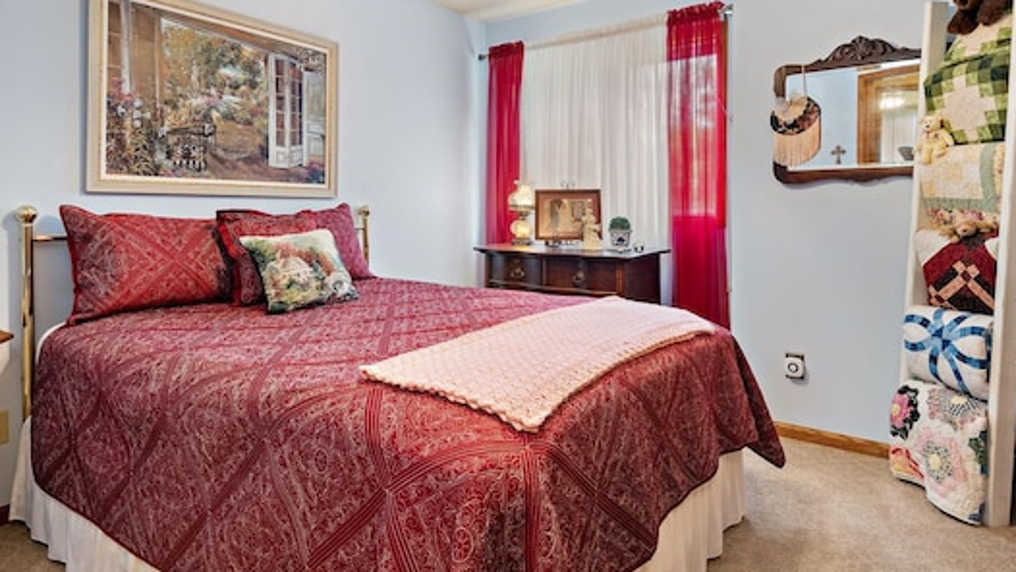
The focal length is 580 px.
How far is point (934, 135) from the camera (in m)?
2.393
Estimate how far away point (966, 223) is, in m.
2.273
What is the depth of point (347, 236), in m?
2.891
